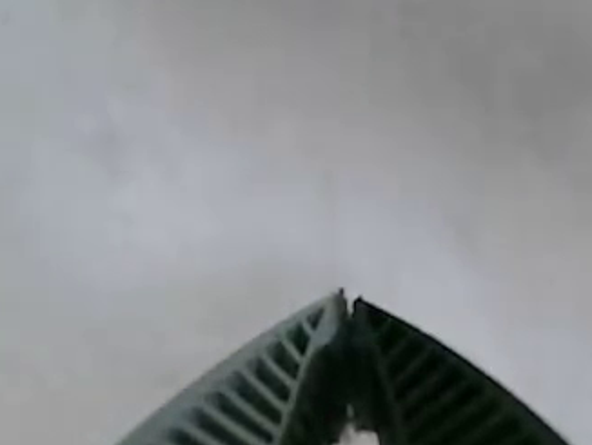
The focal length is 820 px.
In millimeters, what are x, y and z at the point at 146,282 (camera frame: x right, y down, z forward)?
(-26, 10, 148)

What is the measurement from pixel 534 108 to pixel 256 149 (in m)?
0.049

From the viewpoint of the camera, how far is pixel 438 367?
4.24 inches

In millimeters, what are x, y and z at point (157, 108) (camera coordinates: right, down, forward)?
(-25, -21, 153)

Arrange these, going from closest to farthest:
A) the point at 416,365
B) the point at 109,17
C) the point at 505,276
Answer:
the point at 416,365
the point at 505,276
the point at 109,17

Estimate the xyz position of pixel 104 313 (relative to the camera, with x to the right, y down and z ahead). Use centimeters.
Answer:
(-3.3, 1.6, 14.9)

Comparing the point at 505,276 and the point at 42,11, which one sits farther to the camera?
the point at 42,11

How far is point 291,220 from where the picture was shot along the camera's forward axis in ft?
0.472

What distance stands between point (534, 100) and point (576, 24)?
16mm

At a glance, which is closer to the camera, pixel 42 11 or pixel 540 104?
pixel 540 104

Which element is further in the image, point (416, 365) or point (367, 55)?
point (367, 55)

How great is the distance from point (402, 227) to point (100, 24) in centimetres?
6.9

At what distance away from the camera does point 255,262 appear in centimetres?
14.4

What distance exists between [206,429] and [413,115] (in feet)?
0.217

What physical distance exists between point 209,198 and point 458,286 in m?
0.046

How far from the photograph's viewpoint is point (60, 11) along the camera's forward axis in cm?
16.0

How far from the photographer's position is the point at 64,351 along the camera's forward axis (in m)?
0.150

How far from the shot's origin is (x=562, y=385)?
0.424ft

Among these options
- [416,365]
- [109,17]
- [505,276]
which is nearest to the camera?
[416,365]

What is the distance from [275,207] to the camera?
14.5 centimetres

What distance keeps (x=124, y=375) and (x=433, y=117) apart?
69mm

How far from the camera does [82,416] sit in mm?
147

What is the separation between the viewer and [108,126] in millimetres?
154
